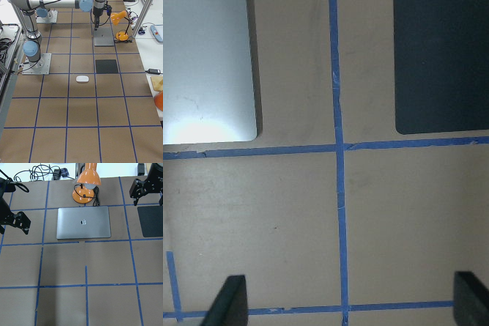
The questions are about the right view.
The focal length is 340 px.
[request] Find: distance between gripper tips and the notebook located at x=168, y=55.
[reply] 38.0cm.
